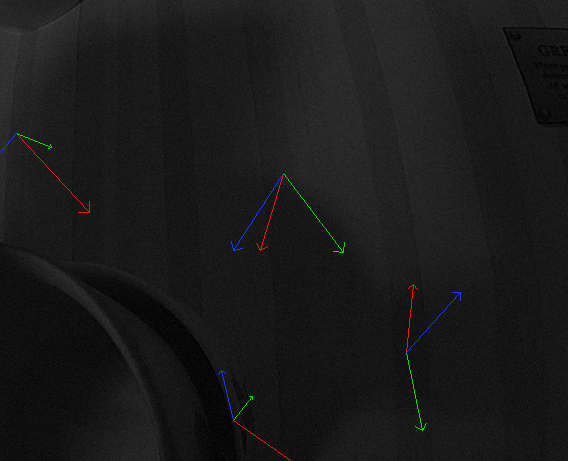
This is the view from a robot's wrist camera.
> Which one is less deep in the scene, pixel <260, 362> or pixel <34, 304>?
Pixel <34, 304>, it seems.
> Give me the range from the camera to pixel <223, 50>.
About 22.2 cm.
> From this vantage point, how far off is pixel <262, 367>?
Maybe 18.2 cm.
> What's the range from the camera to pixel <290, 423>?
I'd say 17.5 cm.
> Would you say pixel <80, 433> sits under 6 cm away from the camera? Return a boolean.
false
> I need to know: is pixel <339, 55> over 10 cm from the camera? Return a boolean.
true
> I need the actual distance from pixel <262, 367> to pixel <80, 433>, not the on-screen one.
approx 6.8 cm
